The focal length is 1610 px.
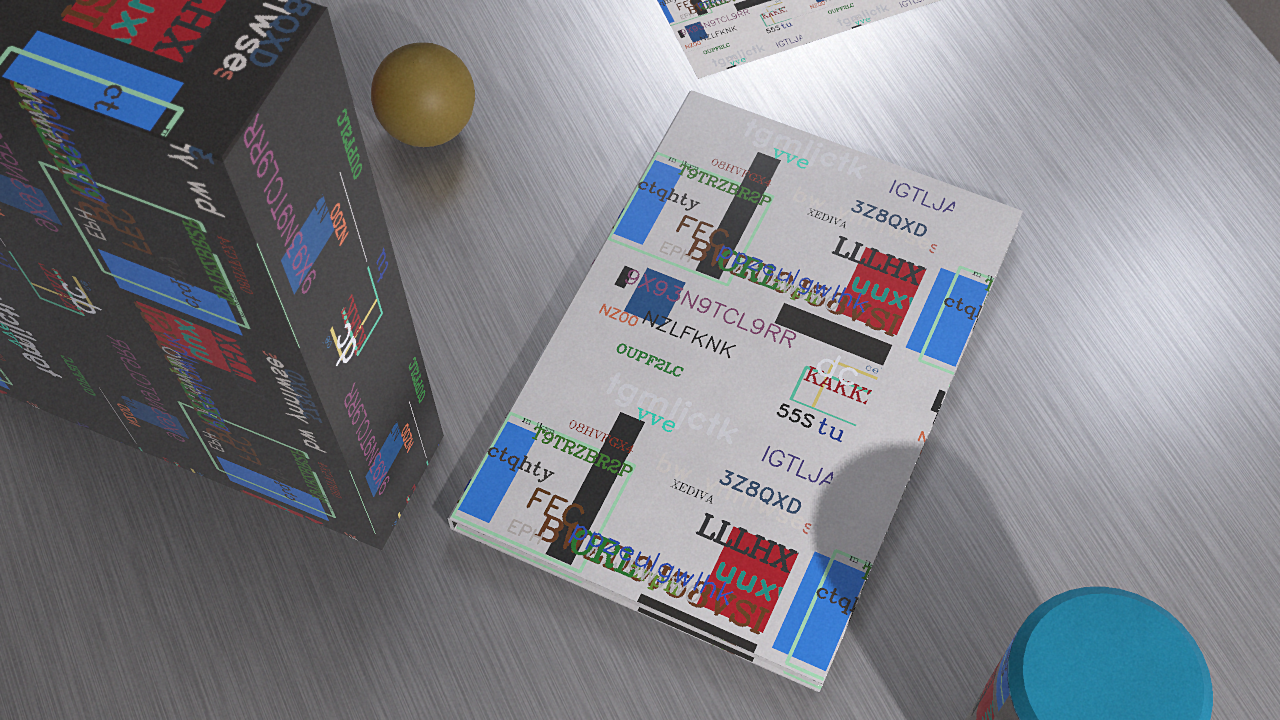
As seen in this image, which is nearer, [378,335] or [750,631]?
[378,335]

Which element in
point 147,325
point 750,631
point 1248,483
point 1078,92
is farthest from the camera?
point 1078,92

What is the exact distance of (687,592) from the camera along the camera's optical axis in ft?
2.14

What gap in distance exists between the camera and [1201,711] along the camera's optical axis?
517mm

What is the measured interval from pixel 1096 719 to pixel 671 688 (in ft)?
0.62

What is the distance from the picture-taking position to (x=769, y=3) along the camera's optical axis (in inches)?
32.09

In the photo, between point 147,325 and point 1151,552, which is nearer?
point 147,325

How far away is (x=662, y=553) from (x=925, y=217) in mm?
204

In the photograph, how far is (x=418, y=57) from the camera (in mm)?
740

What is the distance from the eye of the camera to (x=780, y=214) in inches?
29.14

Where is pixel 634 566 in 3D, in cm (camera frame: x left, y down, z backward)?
(0.2, 8.4, -65.9)

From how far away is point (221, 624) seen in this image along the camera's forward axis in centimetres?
66.2

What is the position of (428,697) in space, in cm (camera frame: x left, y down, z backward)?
(8.5, 13.5, -64.7)

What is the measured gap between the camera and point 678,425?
27.14 inches

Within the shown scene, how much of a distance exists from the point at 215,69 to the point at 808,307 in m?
0.34

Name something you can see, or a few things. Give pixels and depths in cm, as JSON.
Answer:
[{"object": "ball", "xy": [422, 94], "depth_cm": 73.6}]

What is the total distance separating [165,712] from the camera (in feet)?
2.12

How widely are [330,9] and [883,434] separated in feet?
1.18
